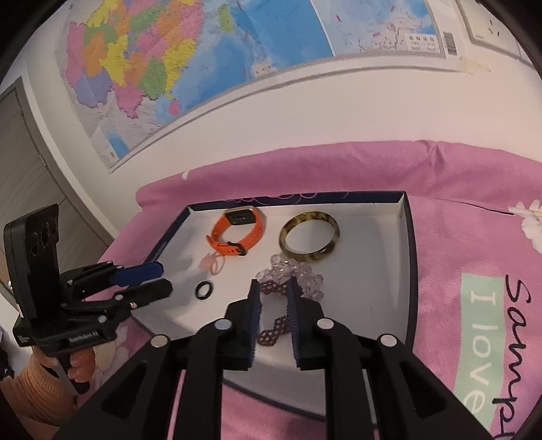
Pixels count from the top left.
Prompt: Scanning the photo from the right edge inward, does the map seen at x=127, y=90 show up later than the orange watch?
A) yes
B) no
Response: A

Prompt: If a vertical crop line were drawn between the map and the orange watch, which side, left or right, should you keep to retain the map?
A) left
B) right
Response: A

